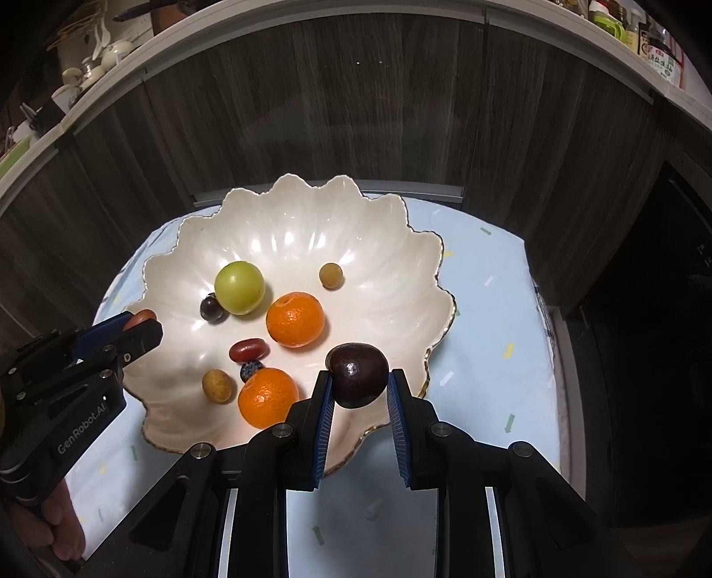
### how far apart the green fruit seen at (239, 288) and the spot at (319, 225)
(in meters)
Best guess: 0.109 meters.

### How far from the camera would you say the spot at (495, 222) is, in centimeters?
Estimated at 49.9 centimeters.

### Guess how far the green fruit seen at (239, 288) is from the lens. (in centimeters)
It's 22.1 centimeters away.

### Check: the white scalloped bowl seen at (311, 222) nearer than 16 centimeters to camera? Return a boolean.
false

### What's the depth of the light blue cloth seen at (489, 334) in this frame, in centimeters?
It's roughly 22.6 centimeters from the lens.

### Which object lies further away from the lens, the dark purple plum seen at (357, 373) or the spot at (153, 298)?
It's the spot at (153, 298).

